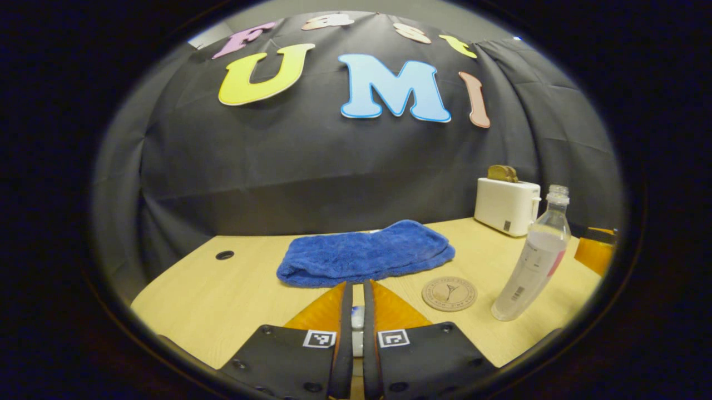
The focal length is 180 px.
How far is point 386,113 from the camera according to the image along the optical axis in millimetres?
483

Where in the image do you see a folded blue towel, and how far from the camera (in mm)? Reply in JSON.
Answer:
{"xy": [367, 253], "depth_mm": 348}

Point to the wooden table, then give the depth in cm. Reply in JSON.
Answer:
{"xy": [223, 300], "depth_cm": 21.0}

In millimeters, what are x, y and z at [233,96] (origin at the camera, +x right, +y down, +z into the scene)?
(-398, -397, 362)

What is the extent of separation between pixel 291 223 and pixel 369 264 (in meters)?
0.310

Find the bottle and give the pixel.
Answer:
[532, 261]

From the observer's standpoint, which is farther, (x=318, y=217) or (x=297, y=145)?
(x=318, y=217)

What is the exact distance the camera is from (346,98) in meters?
0.457

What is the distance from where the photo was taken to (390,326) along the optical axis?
7.7 cm

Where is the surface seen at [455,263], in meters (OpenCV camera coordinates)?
(0.209, 0.139, 0.318)

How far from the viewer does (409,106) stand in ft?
1.589

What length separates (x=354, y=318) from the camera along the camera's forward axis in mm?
91

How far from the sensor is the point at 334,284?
0.941ft

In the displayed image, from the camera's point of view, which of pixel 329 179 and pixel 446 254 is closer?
pixel 446 254

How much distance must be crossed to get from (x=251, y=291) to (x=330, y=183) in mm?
381

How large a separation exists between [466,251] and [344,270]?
0.951 ft

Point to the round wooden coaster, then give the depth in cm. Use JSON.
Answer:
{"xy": [448, 294], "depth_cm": 22.7}

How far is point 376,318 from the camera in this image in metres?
0.087

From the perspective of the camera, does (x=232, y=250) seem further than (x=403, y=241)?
Yes

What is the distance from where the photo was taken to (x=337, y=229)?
0.546 meters

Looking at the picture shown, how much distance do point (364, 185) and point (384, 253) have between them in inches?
9.97

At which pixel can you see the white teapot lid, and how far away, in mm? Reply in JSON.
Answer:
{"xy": [357, 321], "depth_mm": 88}
